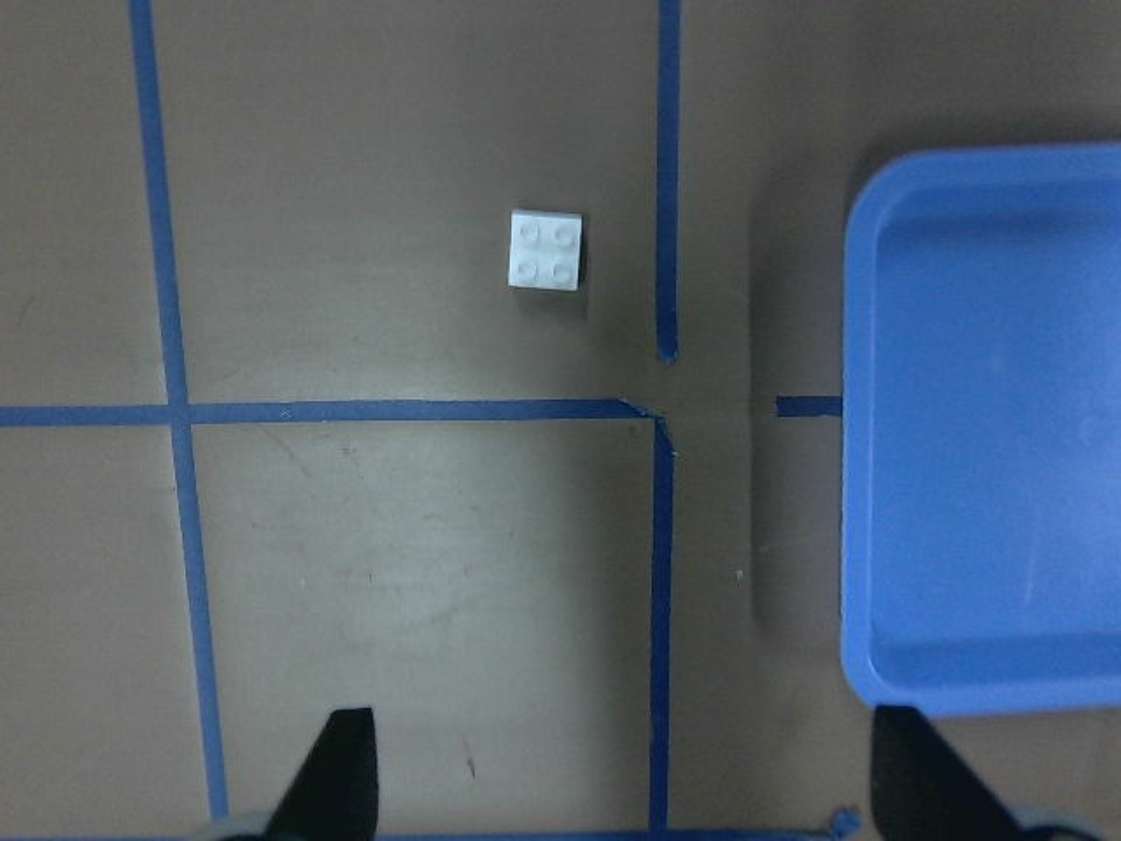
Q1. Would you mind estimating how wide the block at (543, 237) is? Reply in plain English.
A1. Probably around 3.1 centimetres.

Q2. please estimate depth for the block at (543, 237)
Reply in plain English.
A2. It's roughly 37.3 centimetres from the lens.

